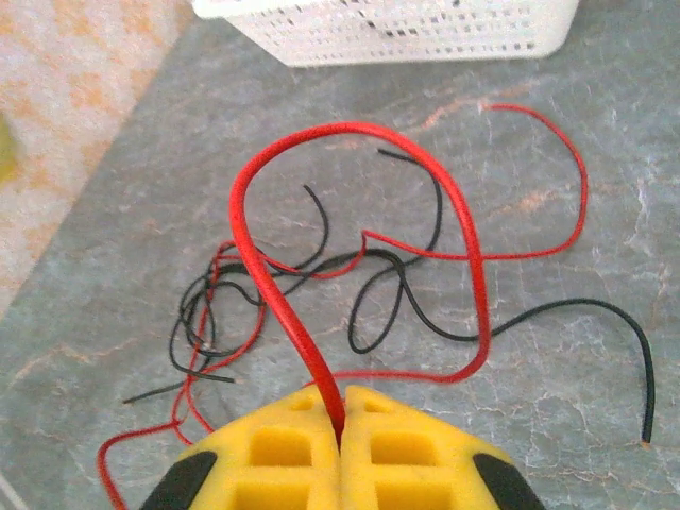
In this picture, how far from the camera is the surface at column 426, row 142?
Close to 33.3cm.

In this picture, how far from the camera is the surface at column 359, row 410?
Close to 7.8cm.

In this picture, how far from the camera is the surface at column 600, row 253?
Close to 24.5cm.

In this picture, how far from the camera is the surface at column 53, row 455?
Close to 36.6cm.

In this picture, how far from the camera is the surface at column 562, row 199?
Close to 26.8cm.

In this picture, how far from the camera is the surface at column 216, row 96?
Close to 49.6cm.

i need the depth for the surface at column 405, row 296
Around 28.7cm.

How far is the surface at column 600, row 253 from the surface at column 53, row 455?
Looks like 46.5cm.

